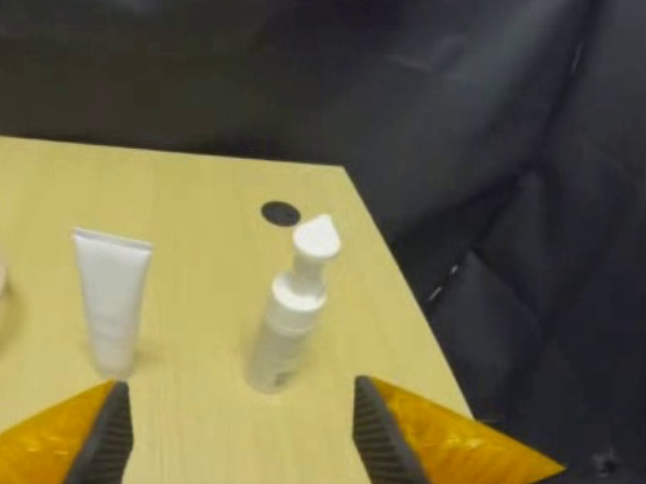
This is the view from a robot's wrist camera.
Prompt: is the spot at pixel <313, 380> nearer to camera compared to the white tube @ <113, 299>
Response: No

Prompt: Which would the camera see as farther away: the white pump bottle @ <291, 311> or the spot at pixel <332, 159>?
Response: The spot at pixel <332, 159>

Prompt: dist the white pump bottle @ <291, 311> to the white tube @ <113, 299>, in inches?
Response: Around 5.4 in

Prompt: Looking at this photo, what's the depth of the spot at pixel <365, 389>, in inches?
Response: Around 5.9 in

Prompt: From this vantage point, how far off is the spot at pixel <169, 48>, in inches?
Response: Around 25.1 in

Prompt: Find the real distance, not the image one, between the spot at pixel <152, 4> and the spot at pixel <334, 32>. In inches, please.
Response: Around 10.2 in

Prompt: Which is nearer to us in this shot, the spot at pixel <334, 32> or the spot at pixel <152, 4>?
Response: The spot at pixel <152, 4>

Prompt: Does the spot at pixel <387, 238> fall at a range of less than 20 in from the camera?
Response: No

